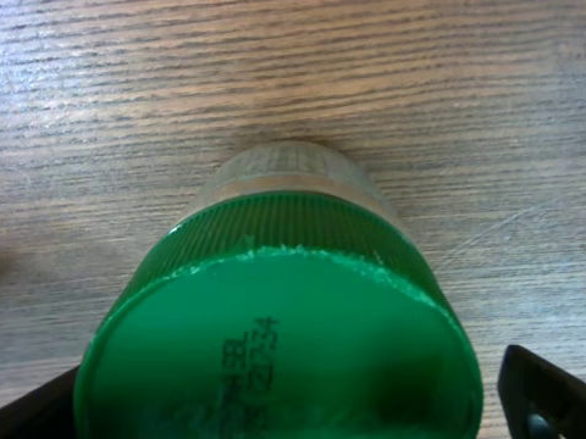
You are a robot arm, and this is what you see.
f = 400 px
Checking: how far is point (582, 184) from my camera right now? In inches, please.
The z-distance from the camera to point (582, 184) is 5.3 in.
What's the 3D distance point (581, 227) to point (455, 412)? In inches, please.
Taking depth into account, point (581, 227) and point (455, 412) are 4.6 in apart.
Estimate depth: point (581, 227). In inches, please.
The scene depth at point (581, 227) is 5.6 in.
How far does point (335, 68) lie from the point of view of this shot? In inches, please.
Along the camera's viewing axis, point (335, 68) is 4.9 in out.
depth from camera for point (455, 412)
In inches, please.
The z-distance from the camera to point (455, 412) is 2.5 in.
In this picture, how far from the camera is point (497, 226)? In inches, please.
The scene depth at point (497, 226) is 5.6 in.
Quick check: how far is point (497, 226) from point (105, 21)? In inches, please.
The segment joining point (497, 226) and point (105, 21) has a length of 5.8 in.
